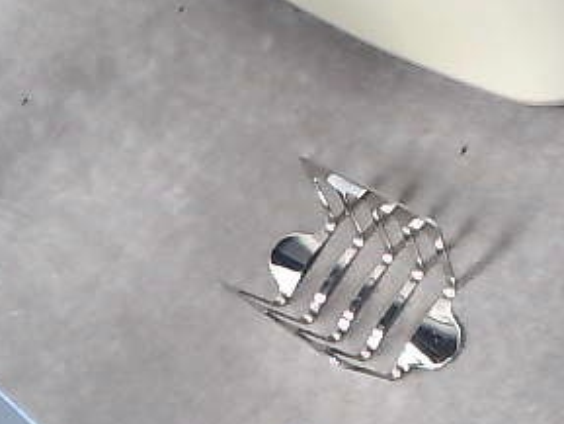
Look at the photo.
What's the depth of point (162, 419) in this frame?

approximately 46.1 centimeters

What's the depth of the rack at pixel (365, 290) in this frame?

approximately 44.2 centimeters

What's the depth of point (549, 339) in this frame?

approximately 39.9 centimeters

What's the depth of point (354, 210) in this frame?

approximately 46.3 centimeters

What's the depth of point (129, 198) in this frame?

approximately 52.5 centimeters

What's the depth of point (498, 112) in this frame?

approximately 45.2 centimeters

